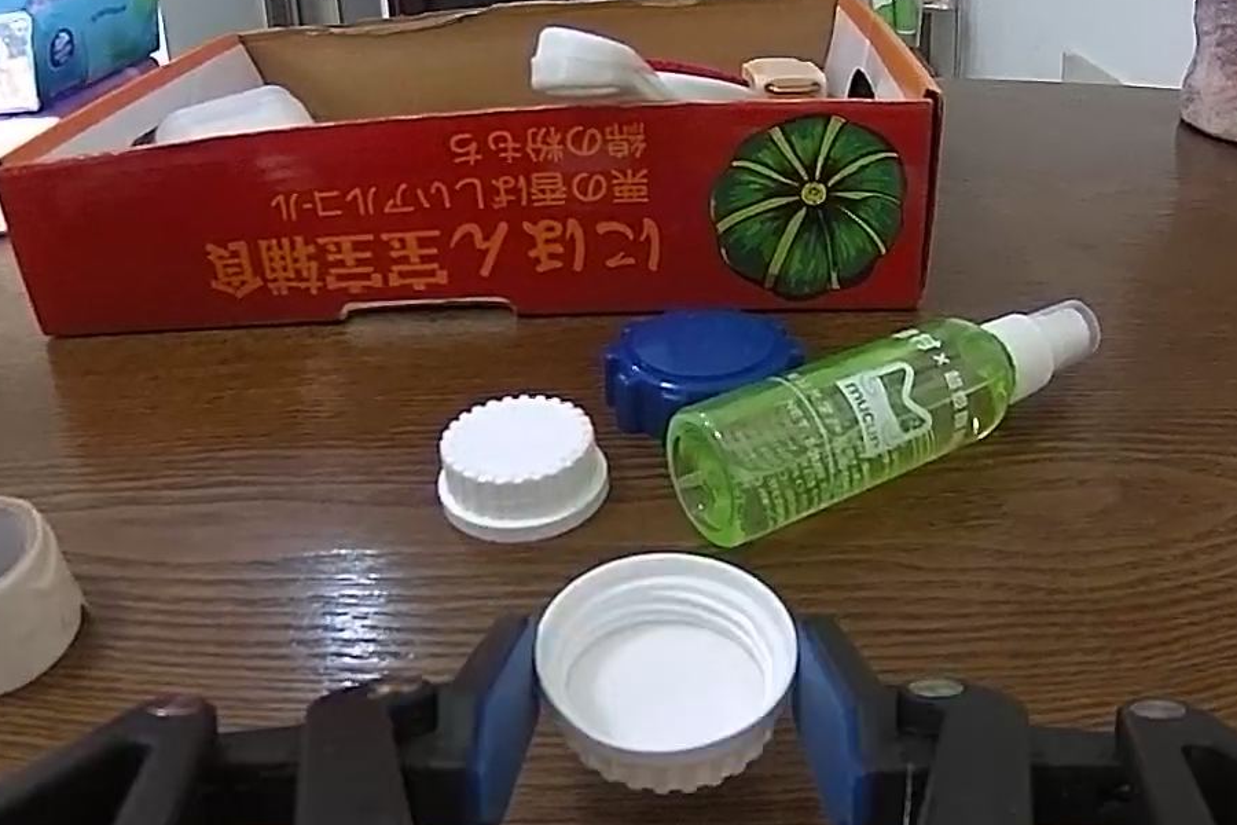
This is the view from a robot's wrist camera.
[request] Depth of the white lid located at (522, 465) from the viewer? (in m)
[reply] roughly 0.226 metres
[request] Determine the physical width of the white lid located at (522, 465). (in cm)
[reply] roughly 3.8 centimetres
